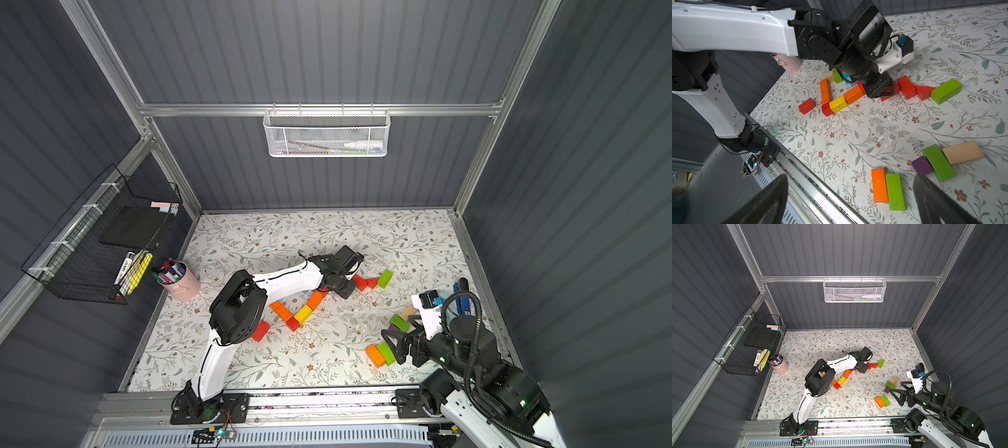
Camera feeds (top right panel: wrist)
Which way is the purple cube at x=922, y=164, left or right of the gripper jaws? Answer in a sentence. Answer: For alignment with the purple cube at x=922, y=164, the direction of travel is right.
Camera-to-purple cube at x=922, y=164 range? Answer in a sentence. Answer: From the look of it, the purple cube at x=922, y=164 is 270 millimeters from the camera.
